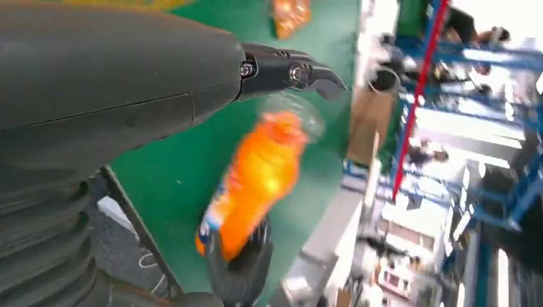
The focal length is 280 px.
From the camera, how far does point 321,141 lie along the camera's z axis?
80.7cm

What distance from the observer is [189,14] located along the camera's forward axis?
1.031 feet
